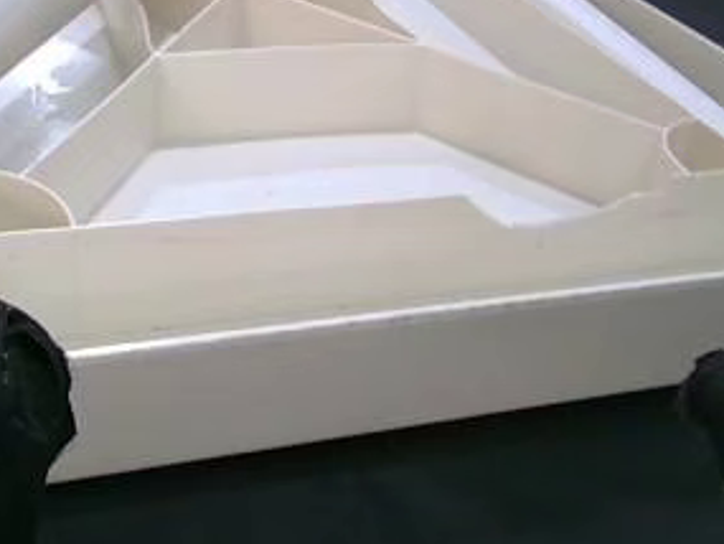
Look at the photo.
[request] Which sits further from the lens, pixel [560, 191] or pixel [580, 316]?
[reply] Pixel [560, 191]
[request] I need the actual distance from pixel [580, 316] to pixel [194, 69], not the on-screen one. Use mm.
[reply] About 162 millimetres
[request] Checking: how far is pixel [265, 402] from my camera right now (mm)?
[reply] About 220 millimetres
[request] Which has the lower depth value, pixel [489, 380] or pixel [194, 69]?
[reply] Pixel [489, 380]
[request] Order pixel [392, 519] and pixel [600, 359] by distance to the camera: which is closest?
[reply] Pixel [392, 519]
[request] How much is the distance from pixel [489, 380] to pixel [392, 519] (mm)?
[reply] About 43 millimetres
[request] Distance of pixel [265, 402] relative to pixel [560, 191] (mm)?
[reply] About 164 millimetres
